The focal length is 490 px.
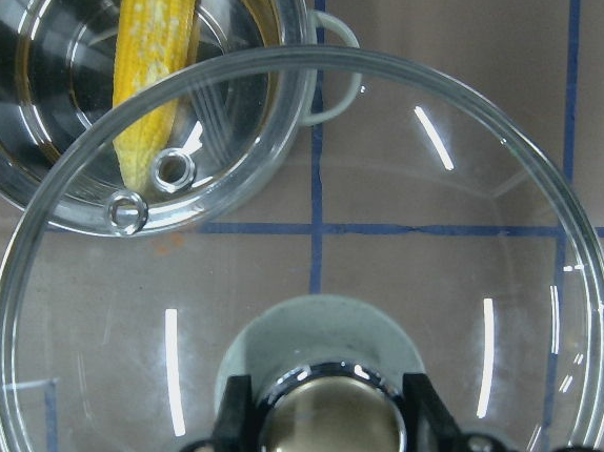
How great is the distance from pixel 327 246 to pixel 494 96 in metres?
0.206

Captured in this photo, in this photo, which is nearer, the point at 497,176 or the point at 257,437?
the point at 257,437

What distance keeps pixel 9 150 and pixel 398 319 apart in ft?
1.144

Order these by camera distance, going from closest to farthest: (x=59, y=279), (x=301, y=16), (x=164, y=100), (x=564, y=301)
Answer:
(x=164, y=100) → (x=301, y=16) → (x=59, y=279) → (x=564, y=301)

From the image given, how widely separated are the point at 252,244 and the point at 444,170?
19.1cm

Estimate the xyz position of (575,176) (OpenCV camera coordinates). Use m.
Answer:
(0.256, -0.047, 0.465)

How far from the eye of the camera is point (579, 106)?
1.506ft

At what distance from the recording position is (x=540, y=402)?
482 millimetres

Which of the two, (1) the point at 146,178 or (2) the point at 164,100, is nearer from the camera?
(2) the point at 164,100

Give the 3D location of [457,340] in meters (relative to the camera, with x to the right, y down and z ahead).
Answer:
(0.148, 0.109, 0.471)

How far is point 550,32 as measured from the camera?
45.1cm

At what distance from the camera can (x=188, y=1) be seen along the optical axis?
34.7 cm

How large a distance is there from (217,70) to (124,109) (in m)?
0.040

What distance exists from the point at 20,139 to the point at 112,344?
20.4 centimetres

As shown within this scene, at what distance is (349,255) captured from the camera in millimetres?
457

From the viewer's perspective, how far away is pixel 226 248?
0.448 m

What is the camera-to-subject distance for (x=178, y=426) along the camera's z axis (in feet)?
1.505

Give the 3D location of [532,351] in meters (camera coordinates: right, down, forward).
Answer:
(0.223, 0.121, 0.477)

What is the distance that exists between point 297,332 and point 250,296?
1.004 feet

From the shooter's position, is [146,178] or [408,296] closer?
[146,178]

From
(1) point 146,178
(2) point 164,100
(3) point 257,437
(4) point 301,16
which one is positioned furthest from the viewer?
(1) point 146,178

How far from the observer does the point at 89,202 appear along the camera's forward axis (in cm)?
31.3

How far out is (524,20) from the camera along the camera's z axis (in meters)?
0.449
